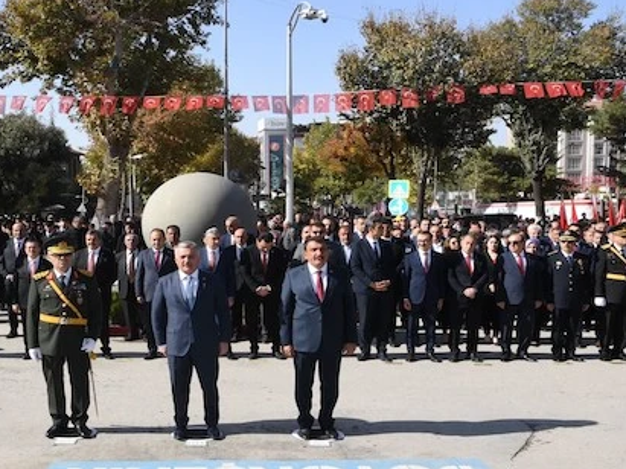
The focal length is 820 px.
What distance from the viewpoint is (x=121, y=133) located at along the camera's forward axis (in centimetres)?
2608

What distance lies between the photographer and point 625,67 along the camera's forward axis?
41.4 meters

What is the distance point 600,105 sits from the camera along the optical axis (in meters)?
55.6

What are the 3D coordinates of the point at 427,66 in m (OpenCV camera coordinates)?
(4.38, -6.57, 32.83)

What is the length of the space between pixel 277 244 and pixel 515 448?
20.9ft

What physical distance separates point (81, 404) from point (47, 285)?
42.4 inches

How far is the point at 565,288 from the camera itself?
11343mm

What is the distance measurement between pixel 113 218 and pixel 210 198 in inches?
540

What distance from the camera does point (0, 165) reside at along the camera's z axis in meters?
49.6

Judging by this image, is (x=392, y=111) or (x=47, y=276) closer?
(x=47, y=276)

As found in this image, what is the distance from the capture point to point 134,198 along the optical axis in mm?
46757

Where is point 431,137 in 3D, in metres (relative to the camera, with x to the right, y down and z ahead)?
(4.83, -3.99, 34.70)

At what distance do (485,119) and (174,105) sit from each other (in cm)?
1824

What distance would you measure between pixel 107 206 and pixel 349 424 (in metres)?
22.0

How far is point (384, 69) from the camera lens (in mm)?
34053

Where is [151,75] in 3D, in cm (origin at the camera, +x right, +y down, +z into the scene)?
(-530, -524, 2645)

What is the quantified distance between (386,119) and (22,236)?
2428cm

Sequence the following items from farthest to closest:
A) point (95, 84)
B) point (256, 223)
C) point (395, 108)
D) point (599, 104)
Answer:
point (599, 104)
point (395, 108)
point (95, 84)
point (256, 223)

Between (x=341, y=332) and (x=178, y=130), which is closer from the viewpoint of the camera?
(x=341, y=332)

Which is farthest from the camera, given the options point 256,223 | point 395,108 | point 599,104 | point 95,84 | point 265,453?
point 599,104

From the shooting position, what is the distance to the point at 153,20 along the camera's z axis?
2561cm

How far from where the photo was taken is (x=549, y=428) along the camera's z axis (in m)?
7.56

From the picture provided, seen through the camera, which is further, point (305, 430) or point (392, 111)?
point (392, 111)
